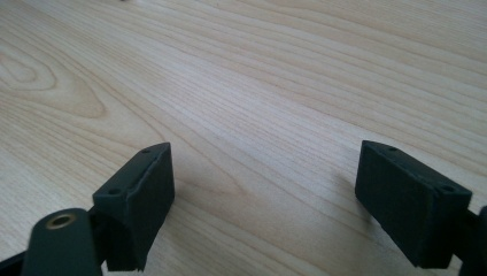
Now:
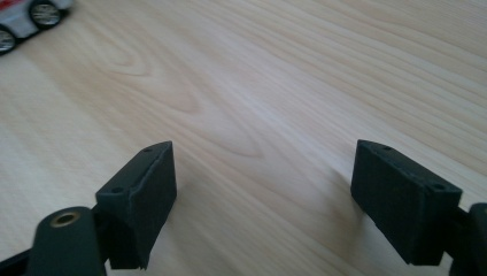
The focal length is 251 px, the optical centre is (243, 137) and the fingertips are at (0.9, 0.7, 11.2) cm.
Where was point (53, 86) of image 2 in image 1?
out of view
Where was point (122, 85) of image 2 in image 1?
[26, 101]
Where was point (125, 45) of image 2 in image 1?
[29, 61]
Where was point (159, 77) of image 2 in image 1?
[65, 89]
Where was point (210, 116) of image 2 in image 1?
[118, 119]
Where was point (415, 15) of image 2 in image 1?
out of view
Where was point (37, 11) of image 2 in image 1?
out of view
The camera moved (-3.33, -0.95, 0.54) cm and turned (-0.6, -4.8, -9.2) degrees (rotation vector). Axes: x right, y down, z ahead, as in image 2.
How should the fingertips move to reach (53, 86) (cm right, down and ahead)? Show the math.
In image 1: out of view, so can't triangulate
Depth ~ 13.2 cm
Right of the camera = (x - centre x) * depth / focal length = (53 - 243) * 13.2 / 251 = -10.0 cm
Down from the camera = (y - centre y) * depth / focal length = (86 - 137) * 13.2 / 251 = -2.7 cm
Offset = (right, down, depth) - fingertips = (-10.0, -2.7, 13.2) - (0.9, 0.7, 11.2) = (-10.9, -3.4, 2.0) cm
Is that point where the fingertips would close? no
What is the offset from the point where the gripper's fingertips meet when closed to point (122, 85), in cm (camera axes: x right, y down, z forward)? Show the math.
In image 1: (26, 101)
Lens distortion: small
Corrected for the turn = (26, 101) rotated by (0.6, 4.8, 9.2) degrees = (68, 70)
Parallax in x = 68 - 122 = -54 px
Pixels from centre = 68 - 243 = -175 px
Depth = (focal length * move right - pixels from centre * move ahead) / parallax = (251 * (-3.33) - (-175) * 0.54) / (-54) = (-835.83 - (-94.5)) / (-54) = -741.33 / (-54) = 13.7 cm
Right of the camera = (x - centre x) * depth / focal length = (122 - 243) * 13.7 / 251 = -6.6 cm
Down from the camera = (y - centre y) * depth / focal length = (85 - 137) * 13.7 / 251 = -2.8 cm
Offset = (right, down, depth) - fingertips = (-6.6, -2.8, 13.7) - (0.9, 0.7, 11.2) = (-7.5, -3.5, 2.5) cm
Is that point where the fingertips would close? no
